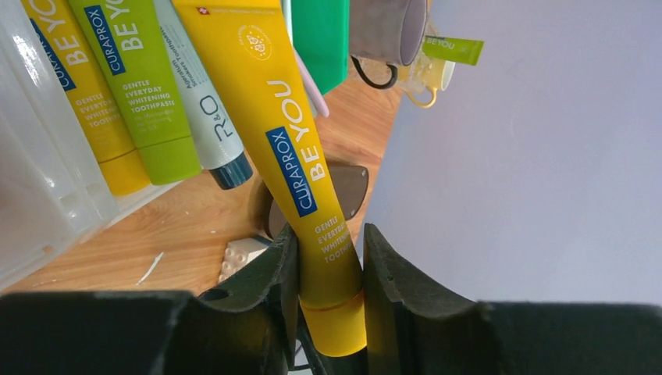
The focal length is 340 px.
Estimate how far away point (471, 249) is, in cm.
76.7
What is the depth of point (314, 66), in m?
0.33
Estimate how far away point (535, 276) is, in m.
0.71
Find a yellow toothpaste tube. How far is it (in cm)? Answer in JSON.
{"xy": [69, 54], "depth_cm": 16.1}
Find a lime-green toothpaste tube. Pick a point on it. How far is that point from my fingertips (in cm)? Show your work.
Where the fingertips would meet: pixel (333, 230), depth: about 14.9 cm
Lime-green toothpaste tube: pixel (118, 23), depth: about 16.4 cm
Ahead = object depth - fingertip depth = 16.4 - 14.9 = 1.5 cm
Right of the fingertips: about -10.6 cm
Down from the fingertips: about -10.0 cm
Total distance = sqrt(ahead^2 + right^2 + down^2) = sqrt(1.5^2 + (-10.6)^2 + (-10.0)^2) = 14.6 cm
